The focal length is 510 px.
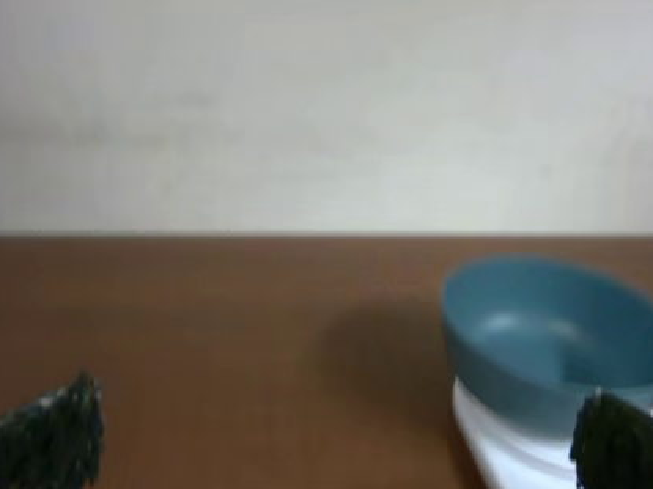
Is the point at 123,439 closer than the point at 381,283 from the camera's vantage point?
Yes

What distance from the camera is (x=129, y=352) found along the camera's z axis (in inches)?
17.71

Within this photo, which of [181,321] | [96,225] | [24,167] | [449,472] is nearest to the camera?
[449,472]

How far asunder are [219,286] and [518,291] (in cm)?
30.2

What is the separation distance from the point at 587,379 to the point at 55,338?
0.447 m

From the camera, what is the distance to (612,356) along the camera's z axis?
1.296ft

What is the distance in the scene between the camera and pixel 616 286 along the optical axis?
39.9 centimetres

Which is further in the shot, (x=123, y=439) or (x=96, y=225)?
(x=96, y=225)

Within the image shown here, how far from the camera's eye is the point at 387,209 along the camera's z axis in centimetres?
67.0

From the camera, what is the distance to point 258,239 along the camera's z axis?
65.4 centimetres

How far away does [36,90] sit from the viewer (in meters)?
0.556

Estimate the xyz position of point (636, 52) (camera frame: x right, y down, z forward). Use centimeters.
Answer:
(38.8, -24.0, 61.4)

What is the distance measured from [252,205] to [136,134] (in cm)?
15.7

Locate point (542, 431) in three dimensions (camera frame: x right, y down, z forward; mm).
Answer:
(137, 119, 320)

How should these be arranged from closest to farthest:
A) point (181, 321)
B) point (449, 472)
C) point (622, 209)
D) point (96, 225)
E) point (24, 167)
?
point (449, 472) < point (181, 321) < point (24, 167) < point (96, 225) < point (622, 209)

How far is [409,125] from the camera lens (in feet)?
2.043

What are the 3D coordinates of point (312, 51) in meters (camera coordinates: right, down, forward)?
(-0.015, -0.218, 0.571)

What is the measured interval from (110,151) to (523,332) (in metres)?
0.482

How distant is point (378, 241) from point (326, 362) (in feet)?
0.828

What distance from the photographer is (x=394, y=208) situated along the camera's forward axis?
671 mm

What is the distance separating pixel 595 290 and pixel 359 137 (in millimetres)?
326

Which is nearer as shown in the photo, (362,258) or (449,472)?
(449,472)

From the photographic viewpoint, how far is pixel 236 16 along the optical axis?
0.547 meters
